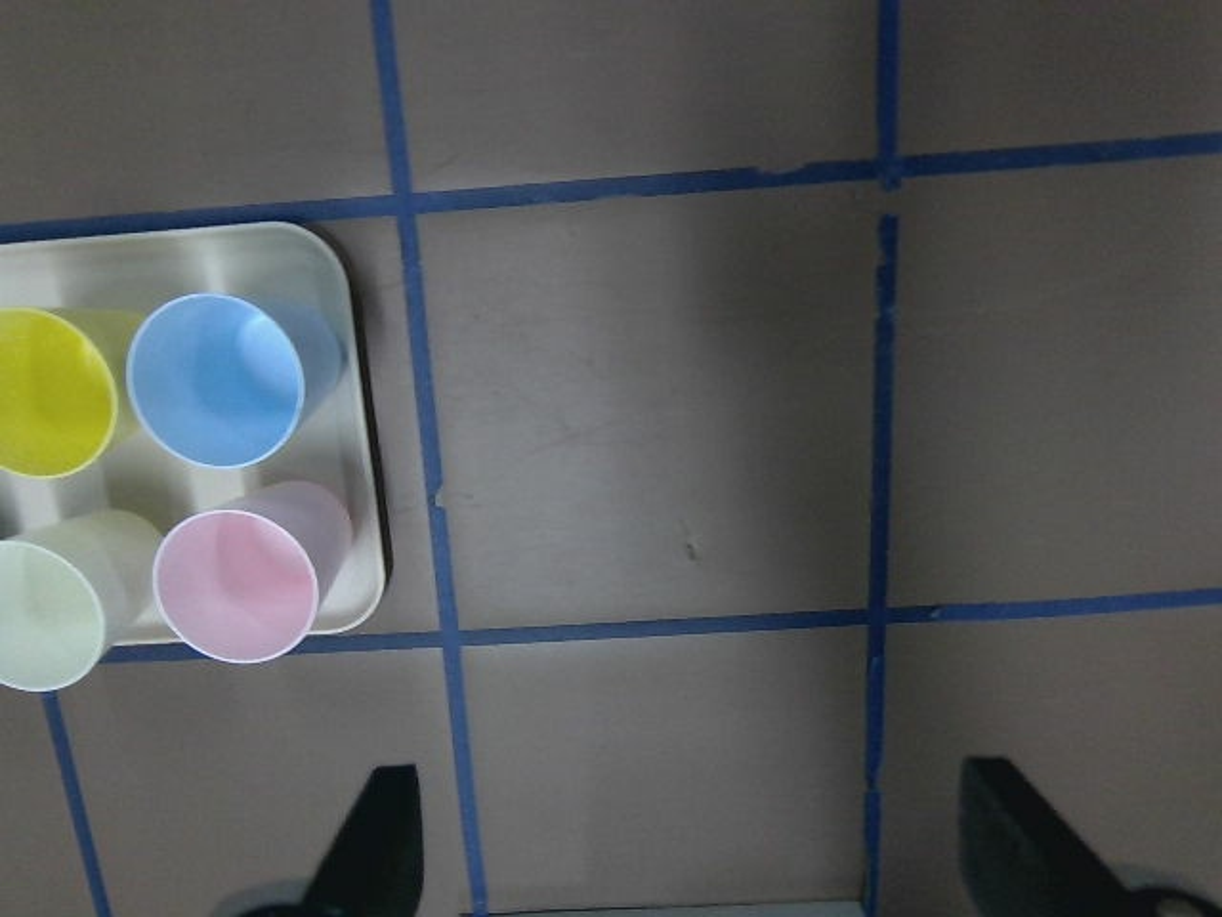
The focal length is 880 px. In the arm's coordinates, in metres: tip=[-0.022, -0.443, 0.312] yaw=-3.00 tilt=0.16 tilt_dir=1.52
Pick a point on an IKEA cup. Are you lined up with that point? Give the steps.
IKEA cup: at (249, 568)
Spot straight below the gripper: (657, 415)
Error right in the picture ~ -0.201 m
Error up in the picture ~ -0.065 m
Picture right, in the arm's axes = (cos(yaw), sin(yaw)) = (cos(-3.00), sin(-3.00)) = (-0.990, -0.141)
Picture up, in the arm's axes = (-sin(yaw), cos(yaw)) = (0.141, -0.990)
Move = error right * picture right + error up * picture up = -0.201 * (-0.990, -0.141) + (-0.065) * (0.141, -0.990) = (0.190, 0.093) m
Target = tip + move = (-0.022, -0.443) + (0.190, 0.093) = (0.168, -0.350) m
Length of the move = sqrt(0.190**2 + 0.093**2) = 0.212 m
Lined up (within 0.02 m)? 0.212 >= 0.02, so no
